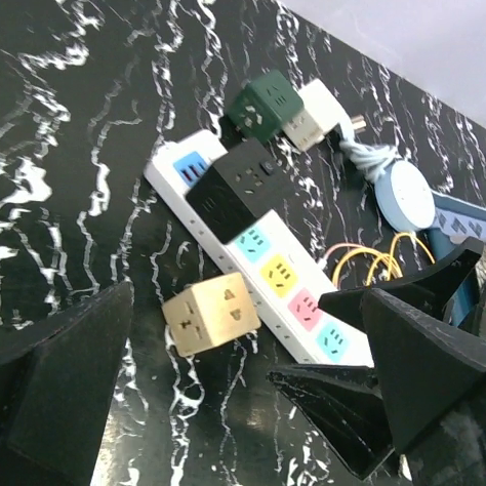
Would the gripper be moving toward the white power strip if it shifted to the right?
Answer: yes
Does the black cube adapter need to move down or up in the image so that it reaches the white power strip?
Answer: down
